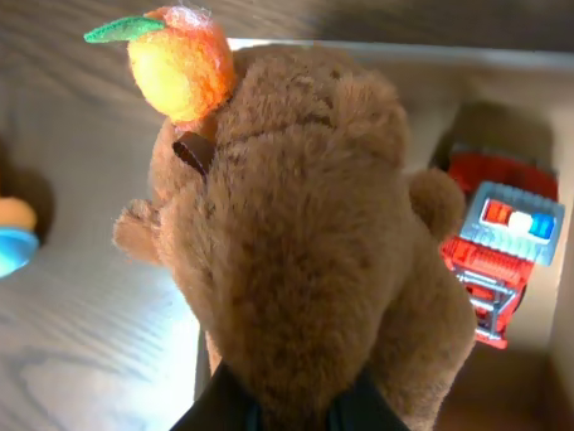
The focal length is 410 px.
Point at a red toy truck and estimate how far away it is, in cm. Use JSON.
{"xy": [507, 240], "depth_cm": 17.5}
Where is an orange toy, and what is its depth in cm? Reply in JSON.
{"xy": [180, 53], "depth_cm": 8.2}
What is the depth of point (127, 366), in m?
0.300
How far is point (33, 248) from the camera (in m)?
0.287
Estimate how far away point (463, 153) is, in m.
0.216
